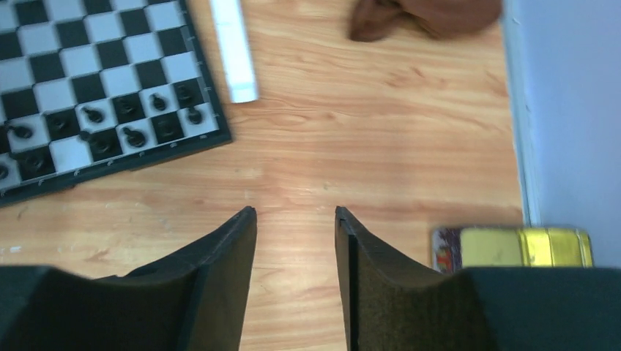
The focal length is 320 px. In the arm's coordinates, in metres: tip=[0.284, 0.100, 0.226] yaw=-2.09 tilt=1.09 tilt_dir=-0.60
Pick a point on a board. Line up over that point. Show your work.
Board: at (110, 107)
Going straight down, the gripper lands at: (271, 231)
Offset right in the image ≈ -0.173 m
Offset up in the image ≈ 0.123 m
Image right, in the arm's axes = (cos(yaw), sin(yaw)) = (cos(-2.09), sin(-2.09)) = (-0.496, -0.868)
Image up, in the arm's axes = (-sin(yaw), cos(yaw)) = (0.868, -0.496)
Move = offset right × image right + offset up × image up = -0.173 × (-0.496, -0.868) + 0.123 × (0.868, -0.496) = (0.193, 0.089) m
Target = tip + move = (0.284, 0.100) + (0.193, 0.089) = (0.477, 0.189) m
Length of the move = √(0.193² + 0.089²) = 0.213 m
Lined up before moving (within 0.02 m)? 0.213 ≥ 0.02, so no
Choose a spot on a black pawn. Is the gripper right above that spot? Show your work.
Black pawn: at (195, 116)
Going straight down, the gripper lands at: (271, 231)
Offset right in the image ≈ -0.087 m
Offset up in the image ≈ 0.117 m
Image right, in the arm's axes = (cos(yaw), sin(yaw)) = (cos(-2.09), sin(-2.09)) = (-0.496, -0.868)
Image up, in the arm's axes = (-sin(yaw), cos(yaw)) = (0.868, -0.496)
Move = offset right × image right + offset up × image up = -0.087 × (-0.496, -0.868) + 0.117 × (0.868, -0.496) = (0.145, 0.017) m
Target = tip + move = (0.284, 0.100) + (0.145, 0.017) = (0.429, 0.117) m
Length of the move = √(0.145² + 0.017²) = 0.146 m
Lined up (within 0.02 m)? 0.146 ≥ 0.02, so no
